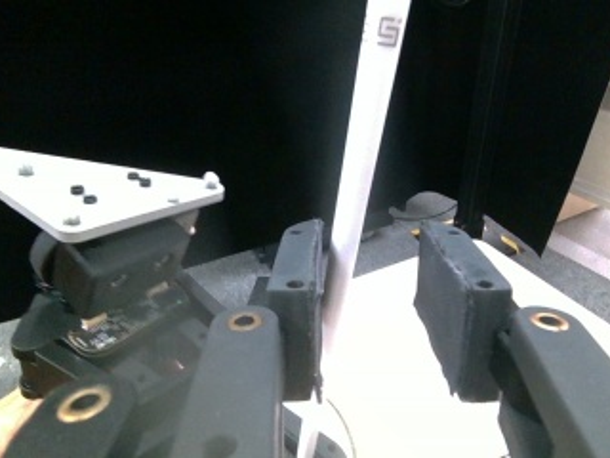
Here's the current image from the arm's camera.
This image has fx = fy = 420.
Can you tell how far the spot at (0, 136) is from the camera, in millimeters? 1056
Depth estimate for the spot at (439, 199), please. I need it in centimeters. 182.7
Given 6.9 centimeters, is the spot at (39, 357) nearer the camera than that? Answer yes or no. no
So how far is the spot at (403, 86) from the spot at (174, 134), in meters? 0.774
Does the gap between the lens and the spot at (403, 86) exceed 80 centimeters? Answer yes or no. yes
